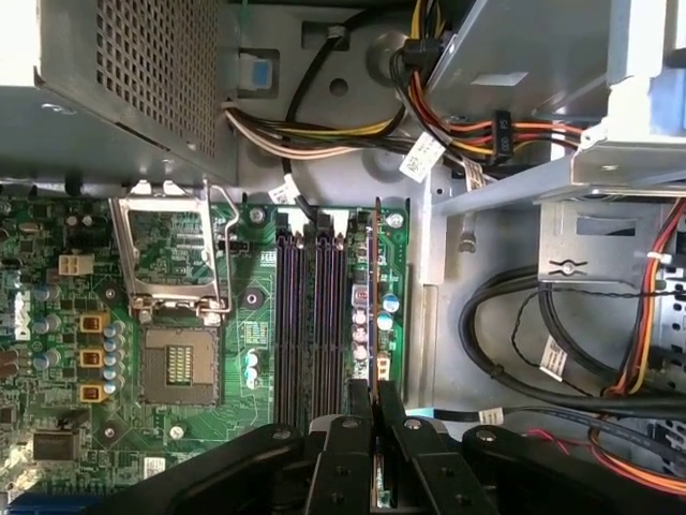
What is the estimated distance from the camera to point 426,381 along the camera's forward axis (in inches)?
9.56

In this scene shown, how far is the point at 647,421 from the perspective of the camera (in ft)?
0.77

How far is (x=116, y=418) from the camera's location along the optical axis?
22.7cm

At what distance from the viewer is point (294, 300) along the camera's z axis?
0.22 meters

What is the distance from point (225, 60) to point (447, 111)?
109 mm

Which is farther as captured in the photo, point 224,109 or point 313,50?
point 313,50

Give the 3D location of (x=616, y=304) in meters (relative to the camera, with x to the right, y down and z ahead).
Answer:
(0.154, 0.024, 0.237)

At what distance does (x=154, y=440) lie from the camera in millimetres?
227

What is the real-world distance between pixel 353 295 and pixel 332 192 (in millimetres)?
58

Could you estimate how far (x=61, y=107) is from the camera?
0.09 m

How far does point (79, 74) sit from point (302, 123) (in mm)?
135

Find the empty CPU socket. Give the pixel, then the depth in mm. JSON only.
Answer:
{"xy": [177, 370], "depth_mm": 225}

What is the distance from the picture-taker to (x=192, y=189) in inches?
7.71

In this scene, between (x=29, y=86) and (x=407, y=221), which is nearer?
(x=29, y=86)

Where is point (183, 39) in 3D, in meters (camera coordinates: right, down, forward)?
(-0.057, -0.079, 0.150)

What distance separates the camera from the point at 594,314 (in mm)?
237

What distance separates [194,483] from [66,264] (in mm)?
174

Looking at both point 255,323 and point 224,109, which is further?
point 255,323
